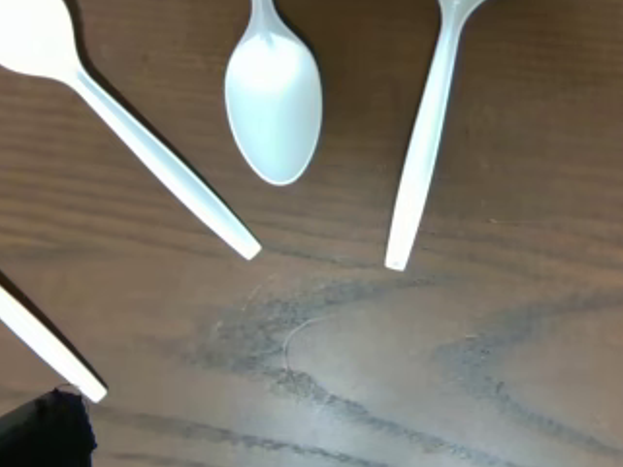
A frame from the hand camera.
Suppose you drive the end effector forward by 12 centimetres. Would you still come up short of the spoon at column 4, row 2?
yes
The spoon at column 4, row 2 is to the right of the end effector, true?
no
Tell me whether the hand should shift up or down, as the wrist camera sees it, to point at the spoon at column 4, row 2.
up
